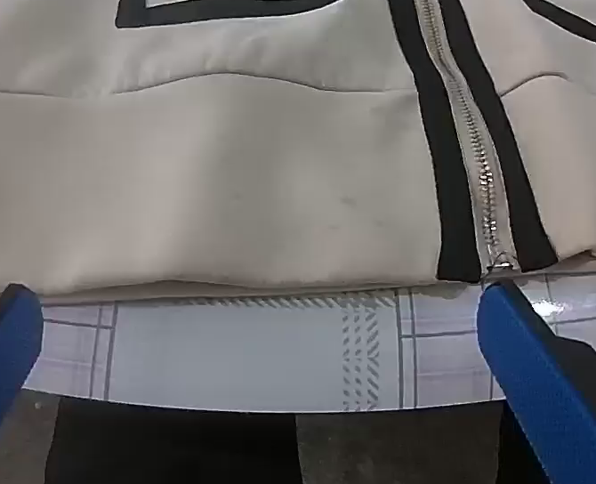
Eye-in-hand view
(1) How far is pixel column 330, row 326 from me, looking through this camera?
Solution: 188 mm.
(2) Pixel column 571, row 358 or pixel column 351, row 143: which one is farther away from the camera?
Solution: Pixel column 351, row 143.
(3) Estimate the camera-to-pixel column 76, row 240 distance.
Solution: 186 mm.
